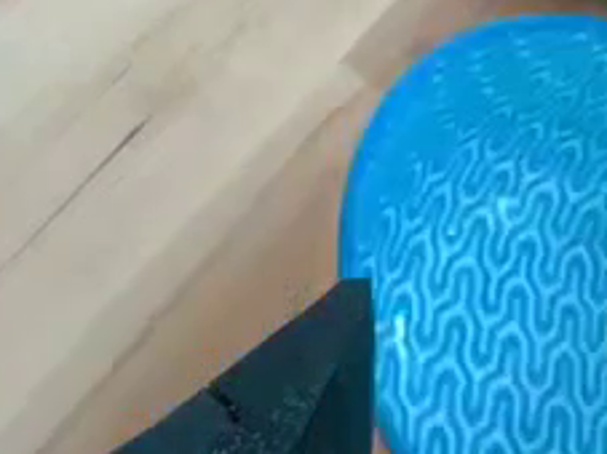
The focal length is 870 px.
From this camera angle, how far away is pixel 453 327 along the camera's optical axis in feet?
0.49

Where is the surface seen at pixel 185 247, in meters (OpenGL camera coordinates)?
(-0.026, -0.004, -0.206)

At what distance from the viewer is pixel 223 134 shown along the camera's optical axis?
0.727 feet

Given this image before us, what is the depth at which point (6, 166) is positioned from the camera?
203 mm

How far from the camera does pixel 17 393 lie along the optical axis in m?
0.18

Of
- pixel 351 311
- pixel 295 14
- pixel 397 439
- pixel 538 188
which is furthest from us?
pixel 295 14

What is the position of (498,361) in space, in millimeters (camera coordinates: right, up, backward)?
(34, -23, -149)

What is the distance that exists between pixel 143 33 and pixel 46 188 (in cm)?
5.1

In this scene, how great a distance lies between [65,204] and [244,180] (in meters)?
0.04

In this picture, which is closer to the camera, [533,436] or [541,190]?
[533,436]

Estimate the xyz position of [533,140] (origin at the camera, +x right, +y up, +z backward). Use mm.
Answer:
(46, 17, -169)

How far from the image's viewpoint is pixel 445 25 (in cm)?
26.0

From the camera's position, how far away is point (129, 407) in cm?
18.7

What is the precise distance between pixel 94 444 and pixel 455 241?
0.08m

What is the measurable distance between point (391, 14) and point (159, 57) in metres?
0.07

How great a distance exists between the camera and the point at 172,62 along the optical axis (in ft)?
0.74

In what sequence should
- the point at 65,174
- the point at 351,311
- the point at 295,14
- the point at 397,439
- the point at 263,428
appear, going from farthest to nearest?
the point at 295,14, the point at 65,174, the point at 397,439, the point at 351,311, the point at 263,428

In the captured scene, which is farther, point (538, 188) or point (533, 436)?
point (538, 188)

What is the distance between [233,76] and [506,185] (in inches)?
3.65

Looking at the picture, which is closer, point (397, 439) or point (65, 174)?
point (397, 439)

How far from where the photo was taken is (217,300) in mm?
202

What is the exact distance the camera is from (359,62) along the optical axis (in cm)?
24.4
